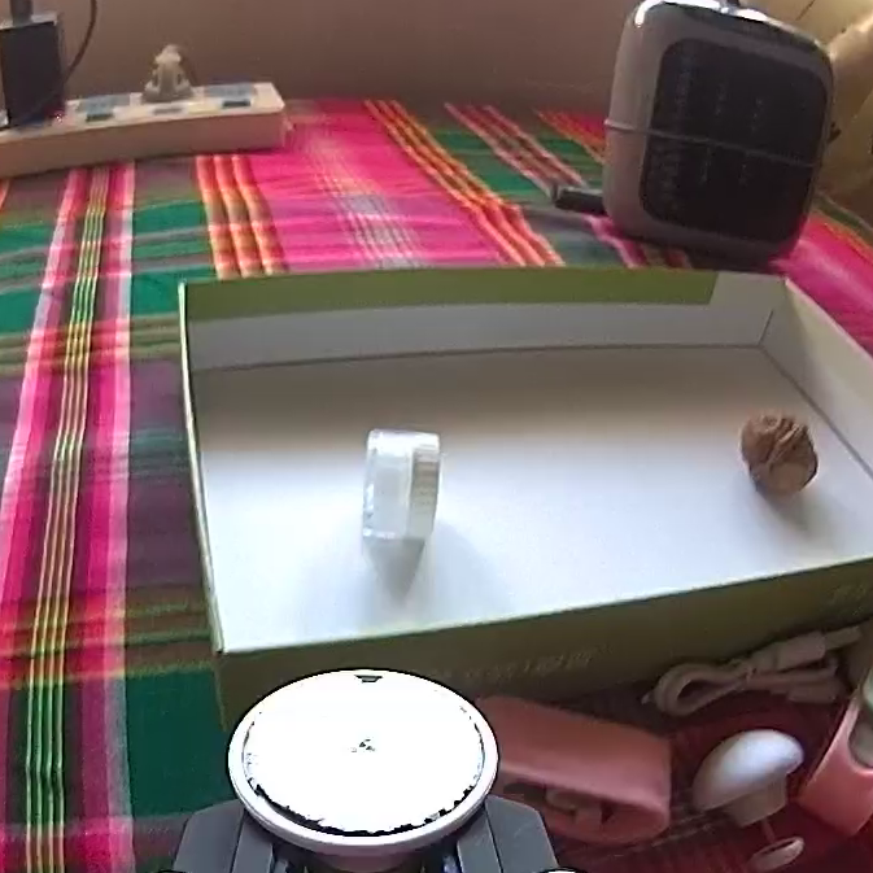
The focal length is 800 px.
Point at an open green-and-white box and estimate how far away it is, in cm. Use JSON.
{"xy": [567, 620], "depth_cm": 15.5}
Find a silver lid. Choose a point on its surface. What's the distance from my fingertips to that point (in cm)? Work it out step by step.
Where the fingertips would meet: pixel (355, 742), depth: about 13.1 cm
Silver lid: pixel (363, 753), depth: about 9.8 cm
Forward = object depth - fingertip depth = 9.8 - 13.1 = -3.3 cm
Right of the fingertips: about 0.1 cm
Down from the fingertips: about -0.7 cm
Straight-line distance = sqrt(forward^2 + right^2 + down^2) = sqrt((-3.3)^2 + 0.1^2 + (-0.7)^2) = 3.4 cm
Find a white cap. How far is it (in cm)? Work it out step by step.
Location: (401, 483)
Opposite edges: (398, 540), (404, 430)
Size in pixels = sqrt((404 - 398)^2 + (540 - 430)^2) = 110 px
Physical size: about 2.8 cm
Depth = focal length * physical size / size in pixels = 800 * 2.8 / 110 = 20.4 cm
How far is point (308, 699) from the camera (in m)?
0.104
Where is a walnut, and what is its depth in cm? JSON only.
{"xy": [776, 455], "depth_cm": 22.4}
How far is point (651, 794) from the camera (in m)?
0.145
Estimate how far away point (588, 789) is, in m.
0.143
